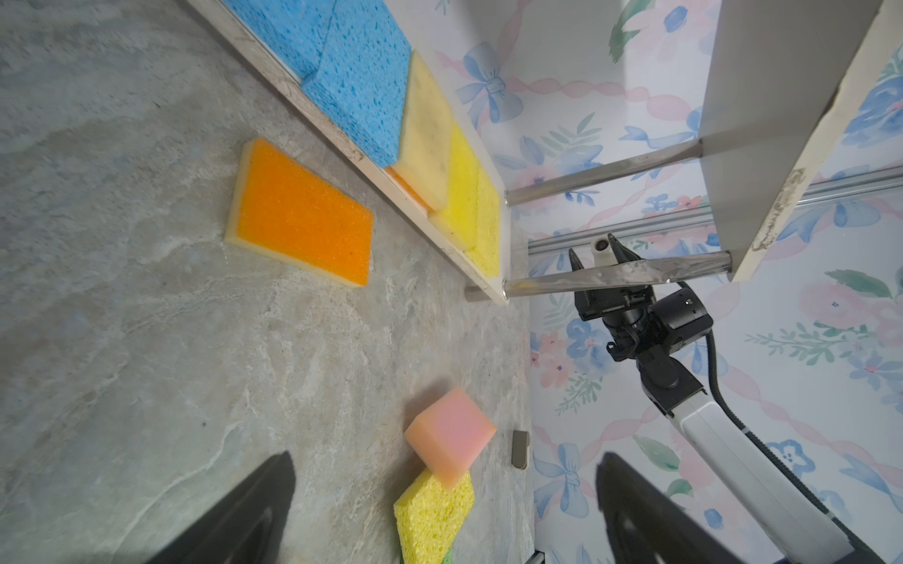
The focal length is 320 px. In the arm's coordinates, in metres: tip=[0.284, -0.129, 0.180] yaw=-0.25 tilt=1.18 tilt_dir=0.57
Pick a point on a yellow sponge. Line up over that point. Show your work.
Yellow sponge: at (456, 220)
Where the gripper would land: (179, 434)
Gap right in the image ~ 0.166 m
Gap up in the image ~ 0.174 m
Image right, in the arm's axes = (cos(yaw), sin(yaw)) = (cos(-0.25), sin(-0.25)) = (0.969, -0.247)
Image up, in the arm's axes = (-sin(yaw), cos(yaw)) = (0.247, 0.969)
Move = gap right * image right + gap up * image up = 0.166 * (0.969, -0.247) + 0.174 * (0.247, 0.969) = (0.204, 0.128) m
Goal = tip + move = (0.284, -0.129) + (0.204, 0.128) = (0.488, -0.001) m
Distance to move = sqrt(0.204**2 + 0.128**2) = 0.241 m
Lined up to begin with (within 0.02 m)? 0.241 >= 0.02, so no
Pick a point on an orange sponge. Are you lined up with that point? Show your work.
Orange sponge: at (296, 220)
Where the gripper would land: (179, 434)
Gap right in the image ~ 0.039 m
Gap up in the image ~ 0.136 m
Image right, in the arm's axes = (cos(yaw), sin(yaw)) = (cos(-0.25), sin(-0.25)) = (0.969, -0.247)
Image up, in the arm's axes = (-sin(yaw), cos(yaw)) = (0.247, 0.969)
Move = gap right * image right + gap up * image up = 0.039 * (0.969, -0.247) + 0.136 * (0.247, 0.969) = (0.071, 0.122) m
Goal = tip + move = (0.284, -0.129) + (0.071, 0.122) = (0.355, -0.007) m
Distance to move = sqrt(0.071**2 + 0.122**2) = 0.141 m
Lined up (within 0.02 m)? 0.141 >= 0.02, so no
